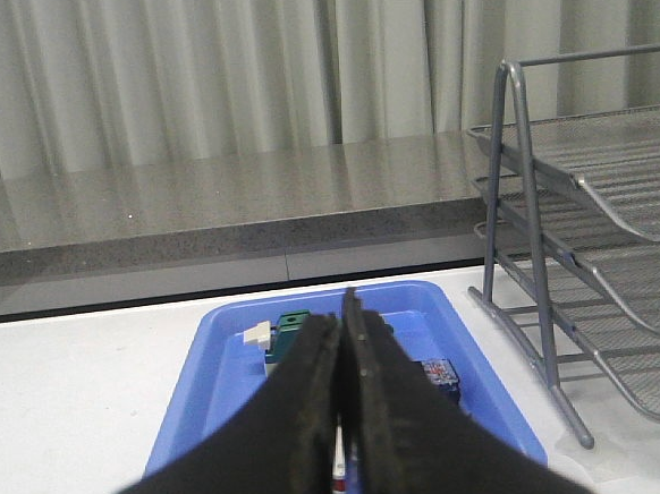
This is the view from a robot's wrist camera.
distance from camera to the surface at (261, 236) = 734 millimeters
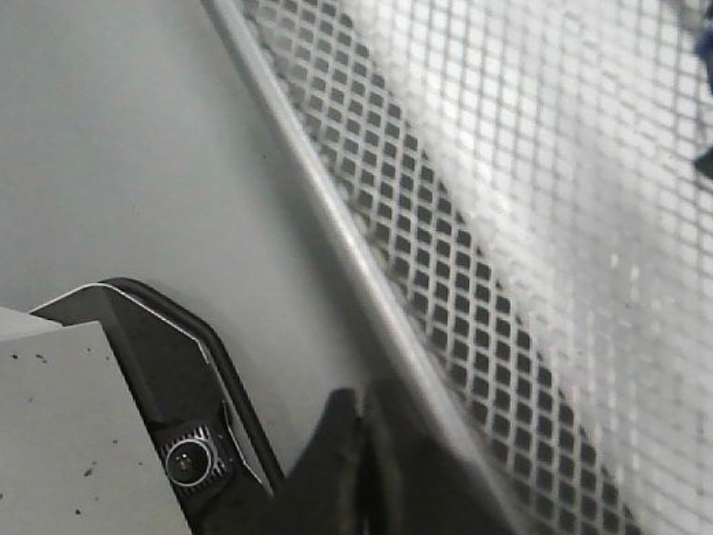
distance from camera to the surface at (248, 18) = 222 millimeters
